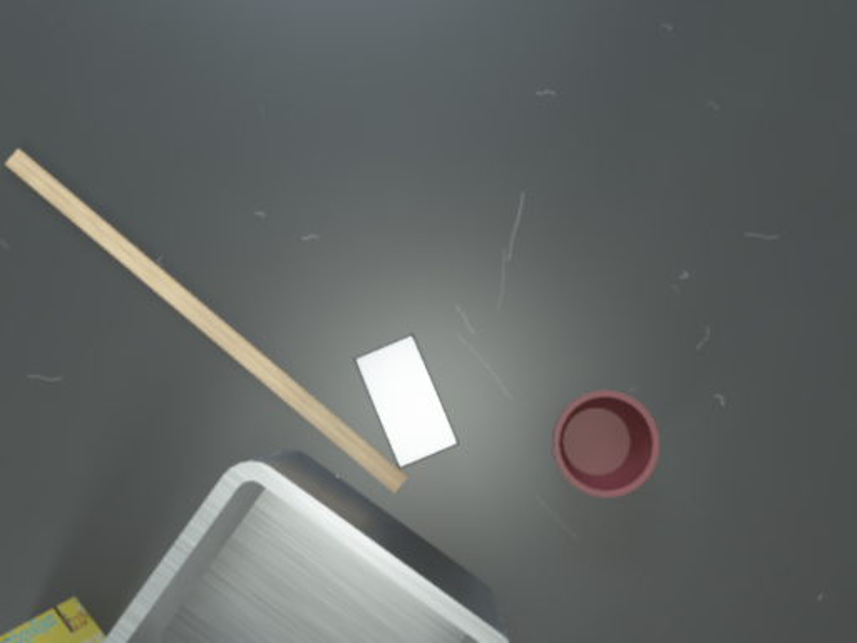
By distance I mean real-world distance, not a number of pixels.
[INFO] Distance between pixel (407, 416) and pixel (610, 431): 0.166 meters
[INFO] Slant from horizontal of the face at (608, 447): 0 deg
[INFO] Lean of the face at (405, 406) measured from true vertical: 90 deg
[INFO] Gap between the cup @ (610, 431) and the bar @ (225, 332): 0.068 meters
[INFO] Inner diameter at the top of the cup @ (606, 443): 0.040 meters
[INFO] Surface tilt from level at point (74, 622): 90 deg
